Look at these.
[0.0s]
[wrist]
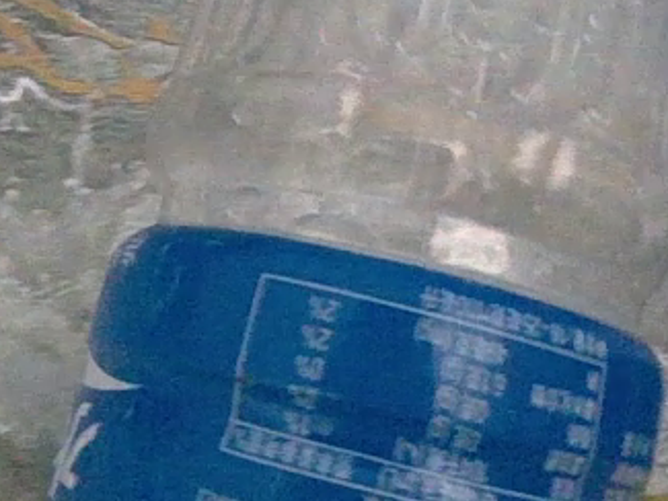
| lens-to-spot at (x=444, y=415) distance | 68 millimetres |
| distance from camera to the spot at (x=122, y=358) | 76 millimetres |
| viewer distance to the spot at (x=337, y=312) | 68 millimetres |
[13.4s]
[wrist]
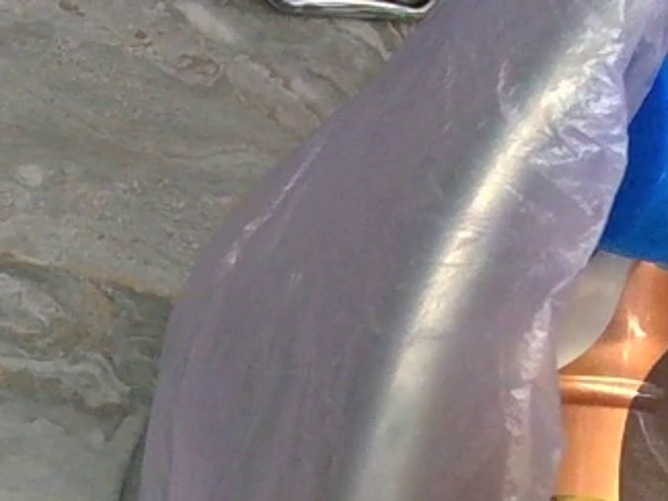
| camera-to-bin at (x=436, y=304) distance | 76 millimetres |
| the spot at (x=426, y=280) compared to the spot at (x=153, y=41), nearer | The spot at (x=426, y=280) |
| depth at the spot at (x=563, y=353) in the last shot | 125 millimetres |
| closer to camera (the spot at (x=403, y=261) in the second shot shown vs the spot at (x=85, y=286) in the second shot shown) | The spot at (x=403, y=261) in the second shot shown |
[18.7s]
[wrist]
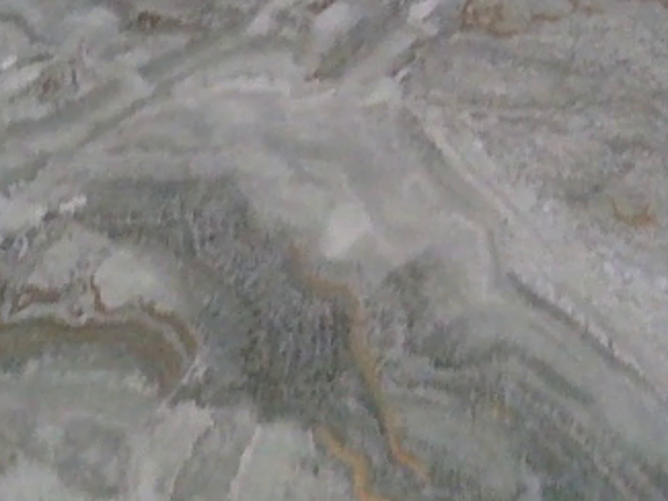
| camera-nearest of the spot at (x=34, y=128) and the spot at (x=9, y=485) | The spot at (x=9, y=485) |
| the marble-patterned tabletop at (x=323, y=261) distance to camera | 189 millimetres |
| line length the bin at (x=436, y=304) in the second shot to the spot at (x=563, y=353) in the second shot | 57 millimetres |
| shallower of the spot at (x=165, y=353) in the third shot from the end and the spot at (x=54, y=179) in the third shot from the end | The spot at (x=165, y=353) in the third shot from the end |
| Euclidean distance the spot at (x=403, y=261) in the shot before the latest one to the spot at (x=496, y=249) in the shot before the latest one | 9 millimetres |
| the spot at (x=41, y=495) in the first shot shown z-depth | 115 millimetres |
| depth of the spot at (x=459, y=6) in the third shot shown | 225 millimetres |
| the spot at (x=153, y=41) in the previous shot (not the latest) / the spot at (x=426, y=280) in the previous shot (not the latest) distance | 328 millimetres |
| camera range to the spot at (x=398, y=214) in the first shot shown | 74 millimetres |
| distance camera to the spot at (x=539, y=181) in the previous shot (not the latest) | 81 millimetres |
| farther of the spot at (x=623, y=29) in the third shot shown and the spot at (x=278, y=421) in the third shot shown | The spot at (x=623, y=29) in the third shot shown |
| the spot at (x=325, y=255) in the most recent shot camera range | 190 millimetres |
